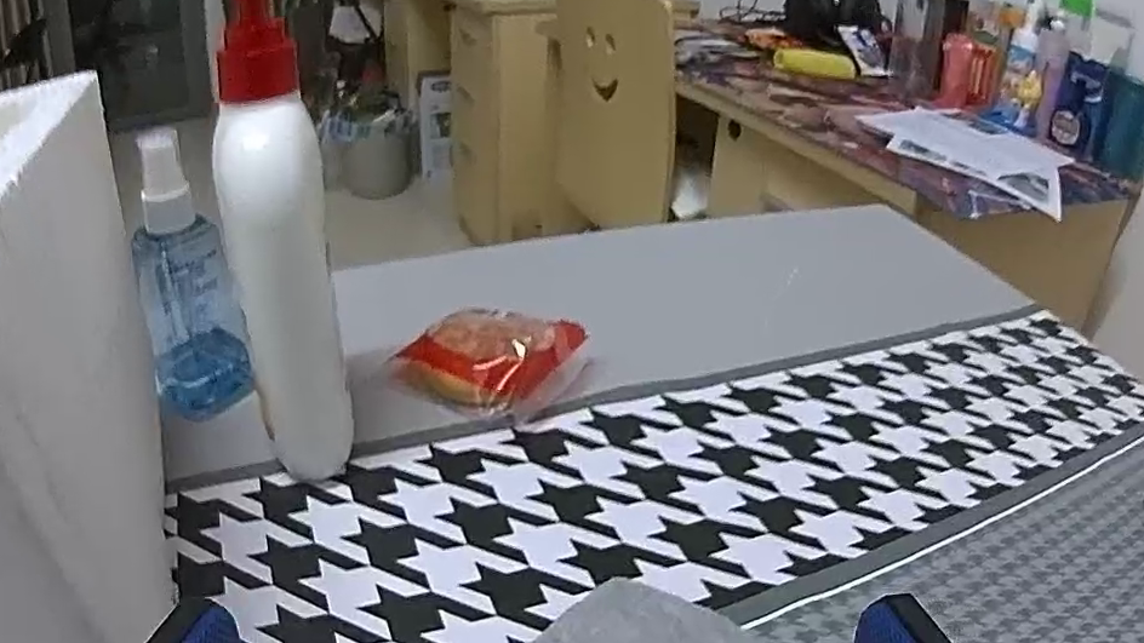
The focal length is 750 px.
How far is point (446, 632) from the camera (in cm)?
23.6
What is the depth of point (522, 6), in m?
1.576
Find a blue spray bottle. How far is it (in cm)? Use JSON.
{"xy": [181, 293], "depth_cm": 29.4}
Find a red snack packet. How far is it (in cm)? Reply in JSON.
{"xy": [490, 359], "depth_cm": 32.4}
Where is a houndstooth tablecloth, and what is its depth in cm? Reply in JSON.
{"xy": [661, 487], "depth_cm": 29.6}
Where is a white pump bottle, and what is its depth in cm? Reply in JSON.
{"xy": [280, 267], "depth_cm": 23.7}
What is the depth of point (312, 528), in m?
0.270
